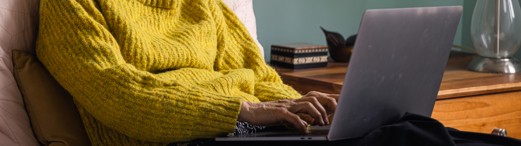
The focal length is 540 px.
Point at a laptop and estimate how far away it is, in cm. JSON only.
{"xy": [386, 72], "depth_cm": 80.3}
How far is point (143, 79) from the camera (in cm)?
90.6
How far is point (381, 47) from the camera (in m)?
0.77
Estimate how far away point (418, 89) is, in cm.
88.6
